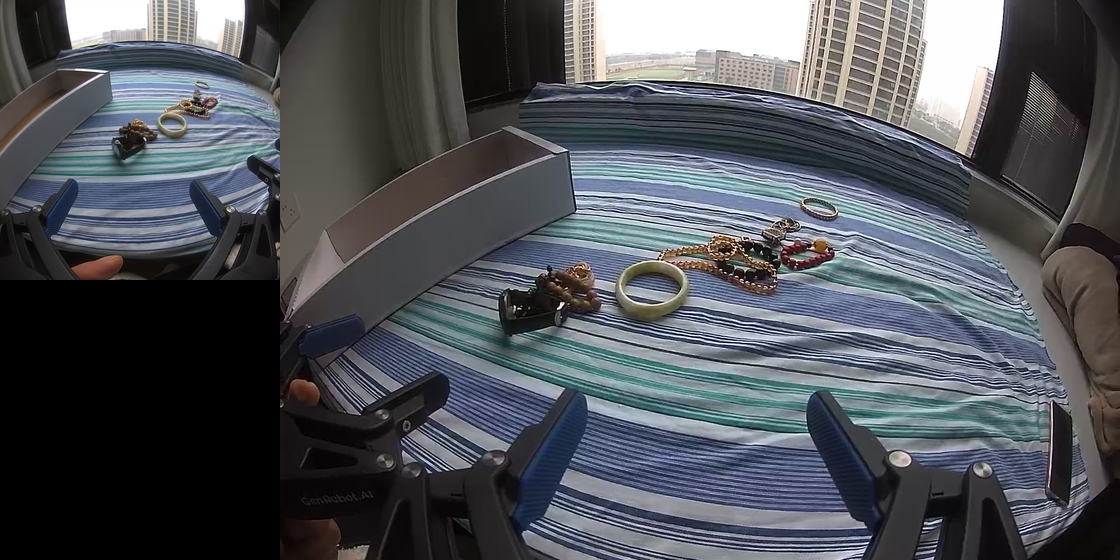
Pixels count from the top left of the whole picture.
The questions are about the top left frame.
Query: From where this photo was taken, how far away is the black watch located at (128, 147)?
a. 27.0 centimeters
b. 19.2 centimeters
Result: a. 27.0 centimeters
Query: Quick one: depth of the spot at (183, 245)?
a. 7.2 centimeters
b. 68.0 centimeters
c. 32.2 centimeters
d. 15.3 centimeters
Result: d. 15.3 centimeters
Query: By what amount is the spot at (221, 68) deeper than the striped bedspread located at (134, 189)?
a. 19.6 centimeters
b. 27.9 centimeters
c. 56.1 centimeters
d. 39.5 centimeters
Result: d. 39.5 centimeters
Query: Please identify which of the open white box located at (44, 121) and the spot at (221, 144) is nearest the camera.
a. the spot at (221, 144)
b. the open white box located at (44, 121)
Result: b. the open white box located at (44, 121)
Query: Work out whether the raised striped bolster located at (149, 56) or the spot at (183, 96) is the more distant one.
a. the raised striped bolster located at (149, 56)
b. the spot at (183, 96)
Result: a. the raised striped bolster located at (149, 56)
Query: From this vantage point, how far off is the spot at (66, 188)?
a. 16.0 centimeters
b. 8.6 centimeters
Result: b. 8.6 centimeters
Query: What's the depth of the spot at (130, 53) in this frame?
a. 58.6 centimeters
b. 111.9 centimeters
c. 30.7 centimeters
d. 16.1 centimeters
Result: a. 58.6 centimeters
